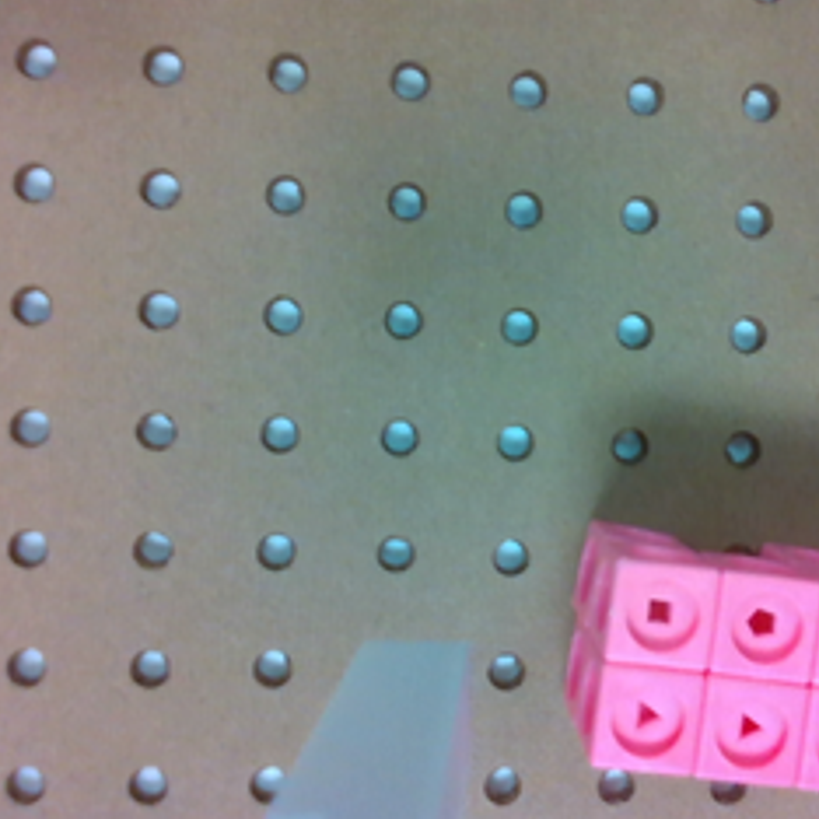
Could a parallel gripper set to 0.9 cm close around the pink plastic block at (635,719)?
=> no
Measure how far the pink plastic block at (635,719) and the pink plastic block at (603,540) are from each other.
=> From the pink plastic block at (635,719) to the pink plastic block at (603,540) it is 3.6 cm.
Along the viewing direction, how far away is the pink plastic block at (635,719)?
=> Seen from the camera, the pink plastic block at (635,719) lies at a depth of 20.0 cm.
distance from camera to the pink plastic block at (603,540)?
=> The pink plastic block at (603,540) sits 21.8 cm from the camera.
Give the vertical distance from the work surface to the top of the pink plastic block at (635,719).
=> The top of the pink plastic block at (635,719) is 4.0 cm above the work surface.
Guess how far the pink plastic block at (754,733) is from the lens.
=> The range from the camera to the pink plastic block at (754,733) is 20.3 cm.
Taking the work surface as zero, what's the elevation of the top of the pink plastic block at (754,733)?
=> The top of the pink plastic block at (754,733) is 4.0 cm above the work surface.
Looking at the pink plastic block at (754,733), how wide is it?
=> Width-wise, the pink plastic block at (754,733) comes in at 1.9 cm.
